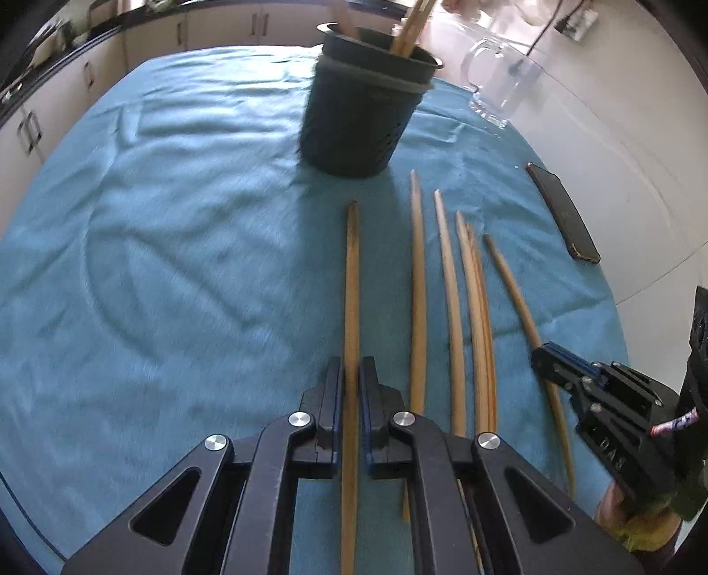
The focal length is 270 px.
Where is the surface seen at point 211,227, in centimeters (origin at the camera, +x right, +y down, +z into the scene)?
(-8.5, -3.6, 14.4)

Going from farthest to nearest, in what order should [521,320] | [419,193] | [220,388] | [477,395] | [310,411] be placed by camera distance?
[419,193] → [521,320] → [477,395] → [220,388] → [310,411]

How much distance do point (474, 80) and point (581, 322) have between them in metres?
0.438

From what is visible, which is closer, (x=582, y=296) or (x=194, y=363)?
(x=194, y=363)

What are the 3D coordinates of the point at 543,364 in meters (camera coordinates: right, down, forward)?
(0.131, 0.052, 0.150)

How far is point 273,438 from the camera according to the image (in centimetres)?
6.4

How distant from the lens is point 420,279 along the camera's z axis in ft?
0.527

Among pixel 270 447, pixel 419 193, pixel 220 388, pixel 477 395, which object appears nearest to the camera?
pixel 270 447

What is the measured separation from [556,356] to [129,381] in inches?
9.86

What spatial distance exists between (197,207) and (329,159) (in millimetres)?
95

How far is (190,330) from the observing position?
0.116 m

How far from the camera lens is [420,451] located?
60 mm

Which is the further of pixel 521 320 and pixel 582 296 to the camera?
pixel 582 296

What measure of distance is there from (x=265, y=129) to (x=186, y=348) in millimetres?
185

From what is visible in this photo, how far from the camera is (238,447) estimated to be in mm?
62

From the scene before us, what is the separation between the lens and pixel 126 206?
0.132 metres

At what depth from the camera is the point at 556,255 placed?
234 millimetres

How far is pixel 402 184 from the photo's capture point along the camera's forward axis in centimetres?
20.4

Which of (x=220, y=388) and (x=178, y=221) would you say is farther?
(x=178, y=221)

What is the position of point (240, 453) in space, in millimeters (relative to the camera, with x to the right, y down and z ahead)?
(-31, 45, 60)

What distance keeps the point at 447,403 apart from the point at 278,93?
0.318m

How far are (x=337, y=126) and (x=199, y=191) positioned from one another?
9.9 centimetres

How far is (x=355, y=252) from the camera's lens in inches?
6.28
